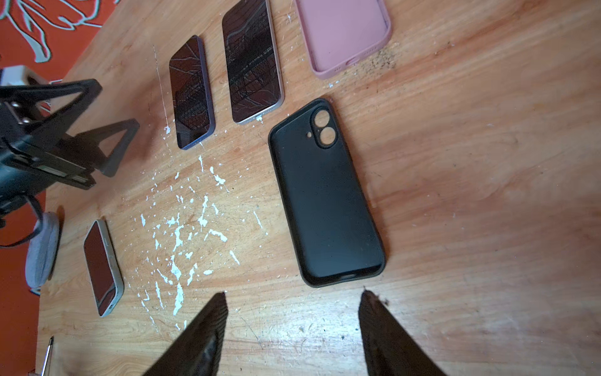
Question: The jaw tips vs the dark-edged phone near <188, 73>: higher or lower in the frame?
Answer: lower

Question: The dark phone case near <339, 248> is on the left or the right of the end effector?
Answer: right

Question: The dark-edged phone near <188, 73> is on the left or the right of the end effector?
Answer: left

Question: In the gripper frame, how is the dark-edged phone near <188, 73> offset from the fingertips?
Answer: left by 14.7 cm, up by 8.1 cm, forward by 27.7 cm

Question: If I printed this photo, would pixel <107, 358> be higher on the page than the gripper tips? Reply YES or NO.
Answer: NO

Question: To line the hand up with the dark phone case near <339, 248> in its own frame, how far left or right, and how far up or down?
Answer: right by 4.1 cm, down by 4.1 cm

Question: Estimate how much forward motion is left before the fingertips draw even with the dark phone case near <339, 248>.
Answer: 7.5 cm

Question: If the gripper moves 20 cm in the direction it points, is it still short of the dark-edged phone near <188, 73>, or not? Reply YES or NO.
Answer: YES

